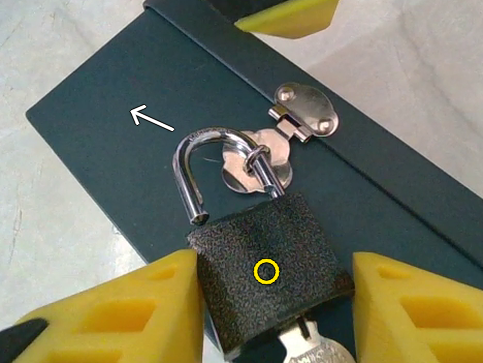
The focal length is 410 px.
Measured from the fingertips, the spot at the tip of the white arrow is eight centimetres away.
